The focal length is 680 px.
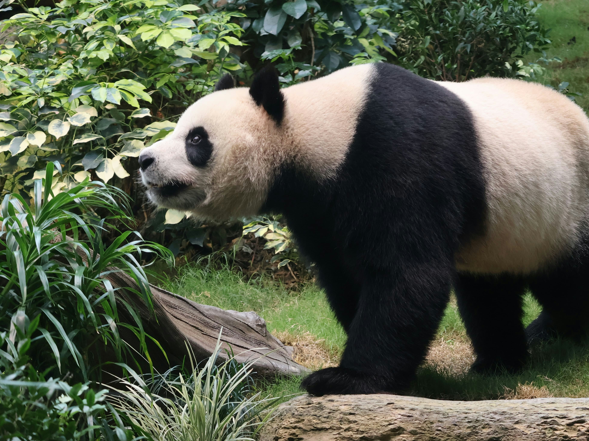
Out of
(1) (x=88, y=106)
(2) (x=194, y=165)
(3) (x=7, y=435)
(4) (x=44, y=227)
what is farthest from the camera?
(1) (x=88, y=106)

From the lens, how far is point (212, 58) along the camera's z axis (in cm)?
604

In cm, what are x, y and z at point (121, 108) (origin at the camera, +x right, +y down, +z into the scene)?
(-157, -102, 634)

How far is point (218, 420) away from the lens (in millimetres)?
2963

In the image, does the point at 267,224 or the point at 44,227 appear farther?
the point at 267,224

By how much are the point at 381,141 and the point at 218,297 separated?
117 inches

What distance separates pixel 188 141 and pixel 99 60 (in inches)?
106

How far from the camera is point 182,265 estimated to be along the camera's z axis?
21.0 feet

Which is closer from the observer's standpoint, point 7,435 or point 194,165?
point 7,435

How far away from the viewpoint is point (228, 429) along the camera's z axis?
2.98 metres

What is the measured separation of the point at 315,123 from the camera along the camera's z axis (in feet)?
11.1

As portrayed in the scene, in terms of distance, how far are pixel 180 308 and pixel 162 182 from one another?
927 millimetres

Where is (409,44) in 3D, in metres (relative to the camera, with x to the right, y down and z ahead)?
(1.34, -2.06, 7.90)

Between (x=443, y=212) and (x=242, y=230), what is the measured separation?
3.60 m

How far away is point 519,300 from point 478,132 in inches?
51.7

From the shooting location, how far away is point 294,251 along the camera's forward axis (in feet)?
20.4

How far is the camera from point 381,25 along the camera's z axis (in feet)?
25.5

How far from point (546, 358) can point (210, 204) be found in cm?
229

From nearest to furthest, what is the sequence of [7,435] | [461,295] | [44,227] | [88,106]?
[7,435] < [44,227] < [461,295] < [88,106]

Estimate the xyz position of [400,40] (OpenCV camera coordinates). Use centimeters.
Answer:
(126, -213, 801)

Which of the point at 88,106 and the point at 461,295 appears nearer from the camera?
the point at 461,295

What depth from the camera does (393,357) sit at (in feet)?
10.2

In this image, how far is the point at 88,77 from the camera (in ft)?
18.7
